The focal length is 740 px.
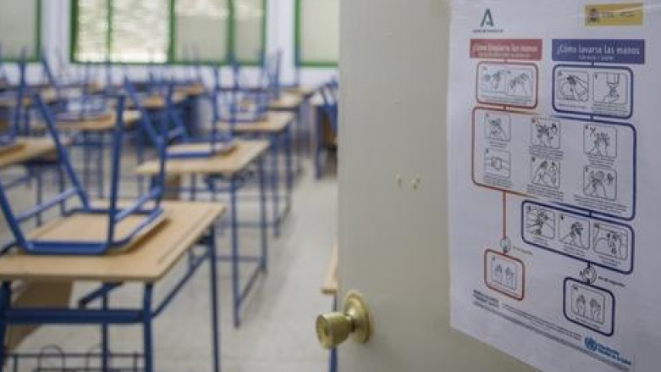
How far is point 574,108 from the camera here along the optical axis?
1.99 feet

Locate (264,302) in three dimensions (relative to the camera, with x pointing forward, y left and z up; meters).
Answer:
(3.57, 0.32, -0.56)

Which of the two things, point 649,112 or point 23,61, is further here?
point 23,61

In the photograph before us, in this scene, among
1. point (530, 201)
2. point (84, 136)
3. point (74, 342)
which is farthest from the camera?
point (84, 136)

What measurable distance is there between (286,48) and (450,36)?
26.1 ft

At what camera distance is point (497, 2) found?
67 cm

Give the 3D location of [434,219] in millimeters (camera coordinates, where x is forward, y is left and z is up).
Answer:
(788, -112, -35)

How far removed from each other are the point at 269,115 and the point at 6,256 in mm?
3145

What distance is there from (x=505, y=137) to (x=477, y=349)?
0.22 m

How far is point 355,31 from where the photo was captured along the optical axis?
0.92m

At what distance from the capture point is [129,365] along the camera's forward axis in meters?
2.83

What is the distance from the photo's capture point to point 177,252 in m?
1.84

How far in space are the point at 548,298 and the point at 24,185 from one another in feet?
20.1

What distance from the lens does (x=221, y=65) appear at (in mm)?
8586

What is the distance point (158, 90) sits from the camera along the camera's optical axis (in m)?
4.79

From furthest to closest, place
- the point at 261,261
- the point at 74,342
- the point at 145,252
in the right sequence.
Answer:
the point at 261,261 > the point at 74,342 > the point at 145,252

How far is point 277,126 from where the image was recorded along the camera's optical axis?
434 cm

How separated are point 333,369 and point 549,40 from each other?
5.07 feet

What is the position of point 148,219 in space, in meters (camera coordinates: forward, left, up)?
(2.02, 0.50, -0.09)

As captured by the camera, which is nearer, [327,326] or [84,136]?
[327,326]

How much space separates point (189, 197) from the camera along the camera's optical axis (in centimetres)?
468

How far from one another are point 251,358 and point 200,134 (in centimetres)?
535

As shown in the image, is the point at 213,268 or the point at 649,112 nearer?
the point at 649,112
